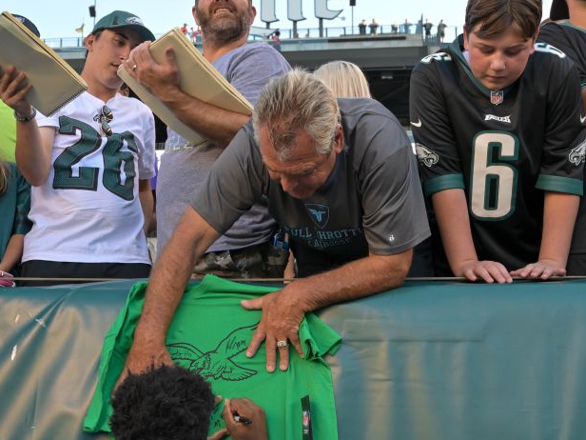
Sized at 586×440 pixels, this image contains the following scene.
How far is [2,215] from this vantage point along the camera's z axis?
3827 millimetres

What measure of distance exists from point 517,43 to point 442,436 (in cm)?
118

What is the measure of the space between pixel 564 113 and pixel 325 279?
979 mm

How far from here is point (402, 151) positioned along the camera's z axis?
269 cm

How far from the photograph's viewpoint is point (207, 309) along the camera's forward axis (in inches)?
109

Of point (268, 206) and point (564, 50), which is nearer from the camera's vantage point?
point (268, 206)

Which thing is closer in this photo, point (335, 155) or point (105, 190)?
point (335, 155)

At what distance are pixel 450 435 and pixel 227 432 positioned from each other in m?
0.59

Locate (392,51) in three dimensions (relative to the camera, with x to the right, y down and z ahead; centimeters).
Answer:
(248, -418, 2432)

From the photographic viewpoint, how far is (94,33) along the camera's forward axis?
402cm

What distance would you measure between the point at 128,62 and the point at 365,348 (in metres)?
1.24

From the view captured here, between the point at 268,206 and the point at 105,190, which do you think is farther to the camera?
the point at 105,190

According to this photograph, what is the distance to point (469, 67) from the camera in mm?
3082

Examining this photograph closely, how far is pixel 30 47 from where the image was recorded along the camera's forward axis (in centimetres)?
300

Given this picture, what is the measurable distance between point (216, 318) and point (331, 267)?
0.42 meters

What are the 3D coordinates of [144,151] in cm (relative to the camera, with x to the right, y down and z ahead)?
(-60, -27, 391)

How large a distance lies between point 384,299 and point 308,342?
257 millimetres

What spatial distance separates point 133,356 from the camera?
263cm

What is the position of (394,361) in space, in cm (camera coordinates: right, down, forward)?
(28, 39, 263)

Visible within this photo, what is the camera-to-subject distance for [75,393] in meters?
2.72

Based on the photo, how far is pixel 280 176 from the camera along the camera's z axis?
2.57 meters
